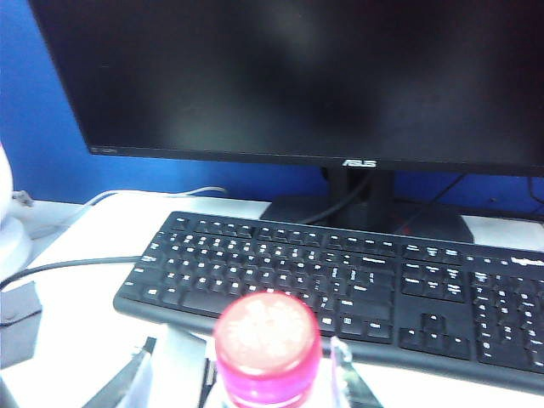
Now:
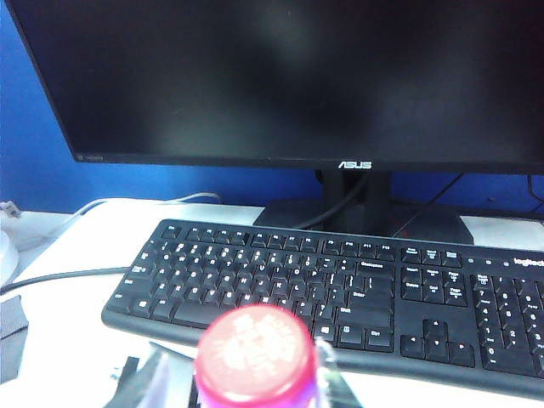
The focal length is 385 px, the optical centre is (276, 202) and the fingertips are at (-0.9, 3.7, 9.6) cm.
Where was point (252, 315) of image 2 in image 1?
[264, 301]
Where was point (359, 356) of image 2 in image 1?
[360, 347]
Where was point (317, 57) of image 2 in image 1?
[324, 57]
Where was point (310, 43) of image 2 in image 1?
[318, 44]
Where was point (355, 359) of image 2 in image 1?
[355, 350]
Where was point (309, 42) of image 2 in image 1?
[317, 43]
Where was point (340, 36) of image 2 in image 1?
[347, 38]
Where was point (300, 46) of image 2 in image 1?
[308, 46]
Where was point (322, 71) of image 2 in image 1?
[329, 72]
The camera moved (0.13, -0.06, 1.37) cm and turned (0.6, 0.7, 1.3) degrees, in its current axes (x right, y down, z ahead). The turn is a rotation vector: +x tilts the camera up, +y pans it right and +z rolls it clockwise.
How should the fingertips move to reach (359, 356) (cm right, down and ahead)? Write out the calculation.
In image 1: (360, 347)
Lens distortion: small
Corrected for the turn = (360, 347) rotated by (-0.6, -0.7, -1.3) degrees = (359, 349)
Shift in y = 349 − 356 = -7 px, too small to triangulate
Estimated depth ≈ 33.4 cm
Right of the camera ≈ 7.2 cm
Down from the camera ≈ 13.2 cm
Offset = (right, down, depth) − fingertips = (7.2, 13.2, 33.4) − (-0.9, 3.7, 9.6) = (8.1, 9.5, 23.8) cm
Between the fingers? no
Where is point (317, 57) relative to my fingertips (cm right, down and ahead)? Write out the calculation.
In image 1: (324, 57)
Lens distortion: small
Corrected for the turn = (324, 57) rotated by (-0.6, -0.7, -1.3) degrees = (316, 61)
Shift in y = 61 − 57 = 4 px, too small to triangulate
Estimated depth ≈ 31.2 cm
Right of the camera = (x − centre x) × depth / focal length = (317 − 276) × 31.2 / 385 = 3.3 cm
Down from the camera = (y − centre y) × depth / focal length = (57 − 202) × 31.2 / 385 = -11.8 cm
Offset = (right, down, depth) − fingertips = (3.3, -11.8, 31.2) − (-0.9, 3.7, 9.6) = (4.2, -15.5, 21.6) cm
Between the fingers? no
